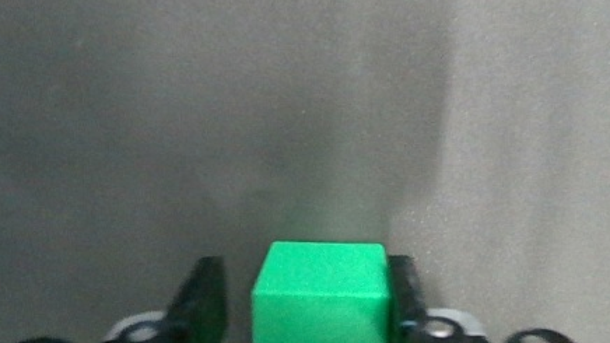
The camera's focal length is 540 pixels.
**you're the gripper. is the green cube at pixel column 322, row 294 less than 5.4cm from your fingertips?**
Yes

